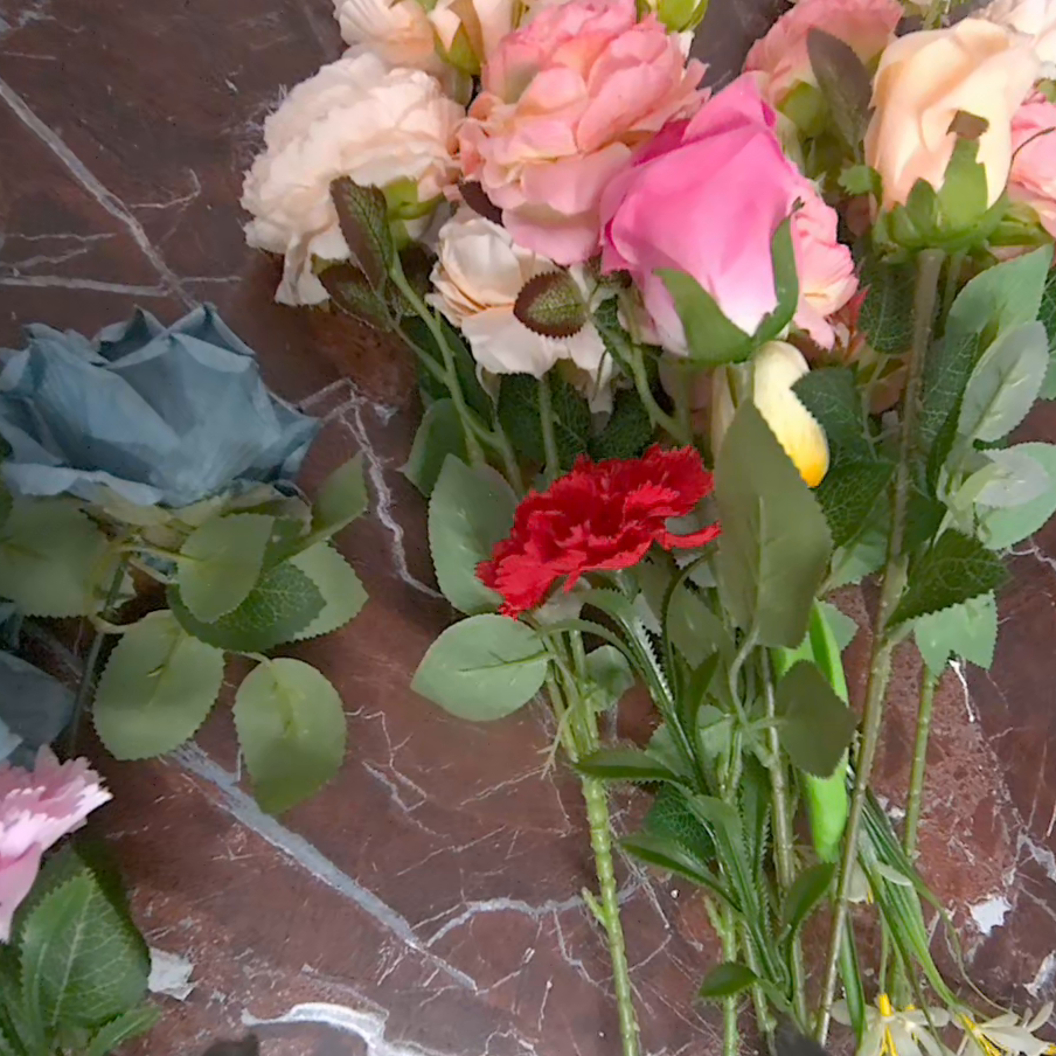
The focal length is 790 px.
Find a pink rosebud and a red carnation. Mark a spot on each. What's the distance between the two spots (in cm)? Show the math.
Pink rosebud: at (22, 807), depth ~ 16.6 cm
Red carnation: at (591, 520), depth ~ 21.1 cm
Difference in the image plane ~ 14.0 cm
Depth difference = 21.1 - 16.6 = 4.5 cm
Total distance = sqrt(difference in the image plane**2 + depth difference**2) = sqrt(14.0**2 + 4.5**2) = 14.7 cm
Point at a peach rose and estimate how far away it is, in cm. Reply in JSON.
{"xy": [965, 68], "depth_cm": 22.8}
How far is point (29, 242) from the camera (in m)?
0.251
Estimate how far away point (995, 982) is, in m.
0.340
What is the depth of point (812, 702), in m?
0.213
